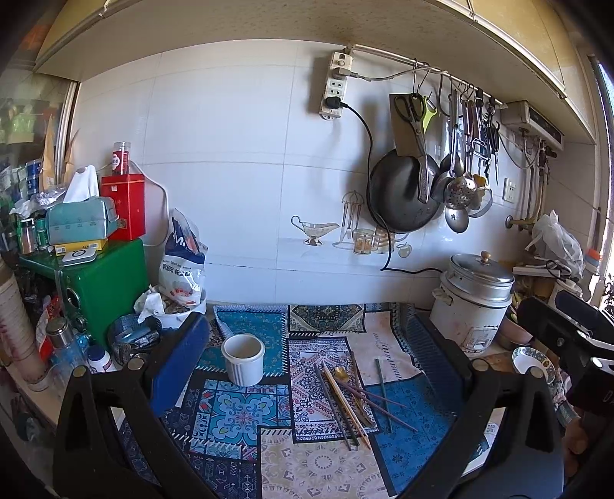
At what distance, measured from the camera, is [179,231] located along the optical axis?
515 millimetres

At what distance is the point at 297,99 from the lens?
53.7cm

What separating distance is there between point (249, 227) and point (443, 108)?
0.69 metres

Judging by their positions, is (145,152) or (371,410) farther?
(145,152)

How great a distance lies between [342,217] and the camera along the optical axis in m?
0.64

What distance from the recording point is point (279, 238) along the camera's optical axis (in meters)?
0.65

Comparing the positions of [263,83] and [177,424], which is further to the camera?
[263,83]

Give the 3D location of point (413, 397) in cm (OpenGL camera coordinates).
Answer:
(25.0, -35.2, -43.2)

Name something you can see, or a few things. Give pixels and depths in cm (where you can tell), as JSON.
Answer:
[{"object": "flour bag", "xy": [182, 265], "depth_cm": 53.0}, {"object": "gold spoon", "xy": [339, 373], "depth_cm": 50.4}, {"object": "white ribbed cup", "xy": [243, 358]}, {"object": "rice cooker", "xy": [474, 303], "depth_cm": 49.4}, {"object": "green box", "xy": [104, 284]}, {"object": "patterned mat", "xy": [238, 415], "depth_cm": 36.6}]

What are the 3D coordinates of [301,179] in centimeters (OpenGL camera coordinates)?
(-1.6, 17.9, -60.4)

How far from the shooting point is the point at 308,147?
1.901ft

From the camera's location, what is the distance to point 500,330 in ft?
1.91

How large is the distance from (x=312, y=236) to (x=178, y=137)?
48.3 cm

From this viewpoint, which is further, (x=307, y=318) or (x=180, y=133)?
(x=307, y=318)

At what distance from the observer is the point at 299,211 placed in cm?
63.0

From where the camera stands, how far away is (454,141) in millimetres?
502

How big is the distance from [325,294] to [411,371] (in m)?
0.34

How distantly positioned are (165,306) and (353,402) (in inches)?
21.40
